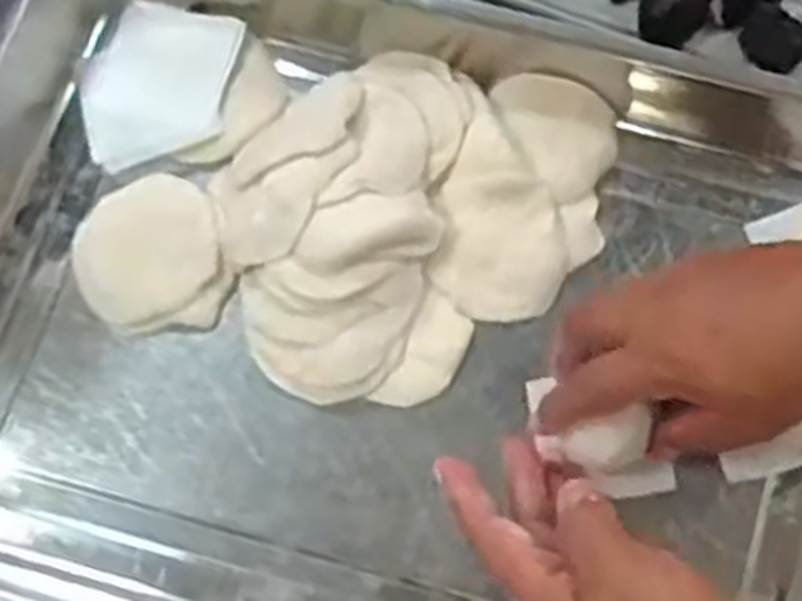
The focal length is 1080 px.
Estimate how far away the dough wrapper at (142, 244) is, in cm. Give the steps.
Endpoints: (73, 275), (233, 275)
Physical size ≈ 8.1 cm
Apparent size = 233 - 73 = 160 px
Distance = focal length · physical size / apparent size = 1080 · 8.1 / 160 = 54.7 cm
